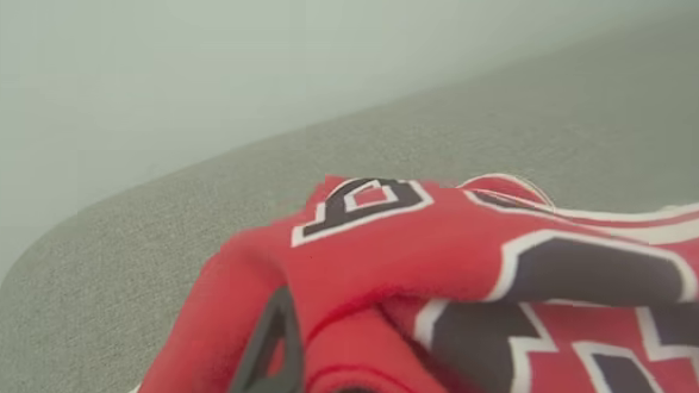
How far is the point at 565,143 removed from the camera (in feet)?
1.01

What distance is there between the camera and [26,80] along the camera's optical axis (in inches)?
18.14

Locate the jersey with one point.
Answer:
(617, 363)

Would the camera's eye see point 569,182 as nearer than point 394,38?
Yes

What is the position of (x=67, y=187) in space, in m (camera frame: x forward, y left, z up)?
(0.523, 0.260, 0.009)

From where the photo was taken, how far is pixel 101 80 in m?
0.48

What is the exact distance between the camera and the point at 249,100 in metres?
0.55

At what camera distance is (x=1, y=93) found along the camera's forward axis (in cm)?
45.8

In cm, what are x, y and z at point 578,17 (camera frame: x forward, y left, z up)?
(62.4, -22.7, 17.9)

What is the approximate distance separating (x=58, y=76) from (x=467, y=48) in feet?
1.24

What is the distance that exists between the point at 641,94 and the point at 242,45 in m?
0.32

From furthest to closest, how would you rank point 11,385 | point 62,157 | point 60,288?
point 62,157 > point 60,288 > point 11,385

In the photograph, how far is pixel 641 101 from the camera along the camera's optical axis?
0.33 m

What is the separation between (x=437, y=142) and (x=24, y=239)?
414mm

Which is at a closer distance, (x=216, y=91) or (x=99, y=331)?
(x=99, y=331)

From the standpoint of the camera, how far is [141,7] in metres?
0.47

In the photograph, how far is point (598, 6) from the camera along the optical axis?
0.62 m

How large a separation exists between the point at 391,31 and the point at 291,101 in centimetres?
11.2
